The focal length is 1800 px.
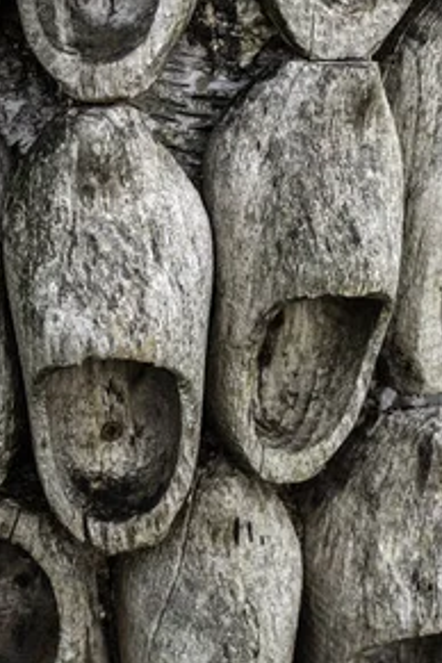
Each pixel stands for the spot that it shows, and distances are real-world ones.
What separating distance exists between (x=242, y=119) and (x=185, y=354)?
190mm

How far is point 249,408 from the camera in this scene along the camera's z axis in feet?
4.70

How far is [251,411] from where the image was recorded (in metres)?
1.44

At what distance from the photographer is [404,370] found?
4.94ft

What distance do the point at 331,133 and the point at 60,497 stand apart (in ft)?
1.17

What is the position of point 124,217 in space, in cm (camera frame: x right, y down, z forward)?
(-7, -8, 134)

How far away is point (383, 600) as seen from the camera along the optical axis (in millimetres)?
1515

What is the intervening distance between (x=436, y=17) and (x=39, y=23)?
1.07 ft

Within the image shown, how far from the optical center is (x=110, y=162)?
133 cm

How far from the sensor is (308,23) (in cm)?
137

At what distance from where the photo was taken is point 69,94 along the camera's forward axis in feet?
4.42

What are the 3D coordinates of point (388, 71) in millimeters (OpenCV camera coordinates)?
(135, -210, 1450)

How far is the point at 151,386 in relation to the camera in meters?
1.43

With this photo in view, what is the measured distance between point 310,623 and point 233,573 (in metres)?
0.11

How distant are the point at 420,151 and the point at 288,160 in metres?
0.13

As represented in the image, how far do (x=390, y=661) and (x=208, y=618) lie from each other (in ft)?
0.70

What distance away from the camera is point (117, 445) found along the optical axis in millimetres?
1432

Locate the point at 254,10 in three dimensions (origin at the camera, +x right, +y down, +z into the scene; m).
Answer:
(0.03, -0.25, 1.41)
